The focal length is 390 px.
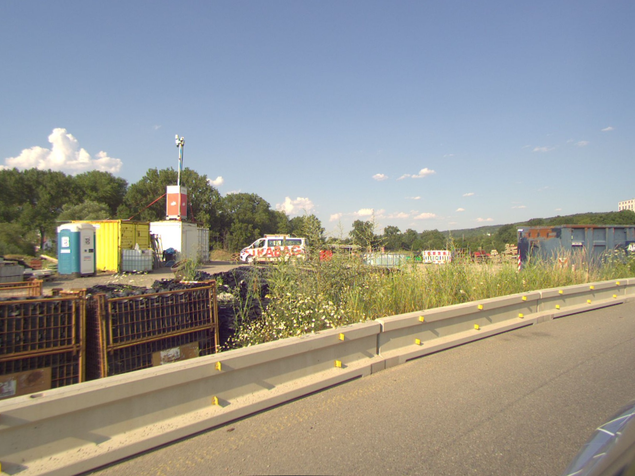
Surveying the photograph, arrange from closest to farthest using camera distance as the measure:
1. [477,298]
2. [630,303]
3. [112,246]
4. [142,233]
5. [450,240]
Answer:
[477,298] < [450,240] < [630,303] < [112,246] < [142,233]

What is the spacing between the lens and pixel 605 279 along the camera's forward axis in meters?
8.95

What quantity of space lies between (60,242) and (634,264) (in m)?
20.3

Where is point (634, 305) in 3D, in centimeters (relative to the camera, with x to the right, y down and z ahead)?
(654, 133, 860)

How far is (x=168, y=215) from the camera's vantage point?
25.7 meters

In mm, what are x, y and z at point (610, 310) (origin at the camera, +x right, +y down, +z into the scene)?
(5574, 1336, 7898)

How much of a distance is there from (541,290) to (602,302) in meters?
2.47

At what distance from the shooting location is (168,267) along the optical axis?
2229cm

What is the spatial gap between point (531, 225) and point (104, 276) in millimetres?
18703

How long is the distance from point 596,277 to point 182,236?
2198 centimetres

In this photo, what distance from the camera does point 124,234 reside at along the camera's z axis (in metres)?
19.4

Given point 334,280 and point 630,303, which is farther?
point 630,303

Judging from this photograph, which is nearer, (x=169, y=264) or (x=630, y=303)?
(x=630, y=303)

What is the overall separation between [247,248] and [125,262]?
11.1 meters

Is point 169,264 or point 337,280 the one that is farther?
point 169,264

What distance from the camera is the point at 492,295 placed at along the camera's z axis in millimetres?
6875

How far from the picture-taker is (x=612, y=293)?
8.79 metres

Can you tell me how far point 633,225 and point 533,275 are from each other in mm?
11993

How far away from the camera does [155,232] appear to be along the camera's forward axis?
82.8 feet

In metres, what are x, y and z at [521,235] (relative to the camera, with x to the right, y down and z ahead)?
(9.06, -0.11, 18.22)

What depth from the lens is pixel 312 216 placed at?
5.30 m

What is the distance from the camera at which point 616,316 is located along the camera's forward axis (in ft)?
24.0

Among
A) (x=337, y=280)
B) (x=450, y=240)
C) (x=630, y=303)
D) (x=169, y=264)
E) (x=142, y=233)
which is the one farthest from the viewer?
(x=169, y=264)
